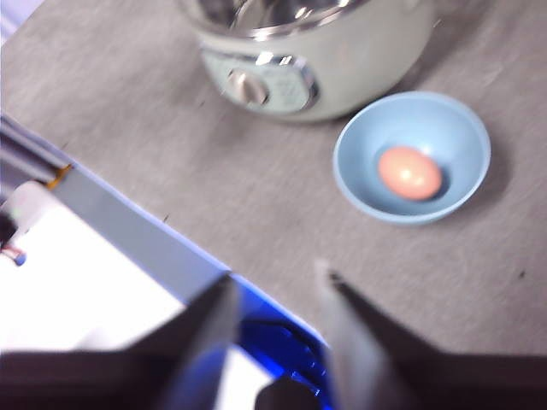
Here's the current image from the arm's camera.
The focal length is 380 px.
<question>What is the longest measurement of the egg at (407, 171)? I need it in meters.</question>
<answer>Looks like 0.057 metres.</answer>
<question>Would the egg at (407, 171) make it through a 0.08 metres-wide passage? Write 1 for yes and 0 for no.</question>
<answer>1</answer>
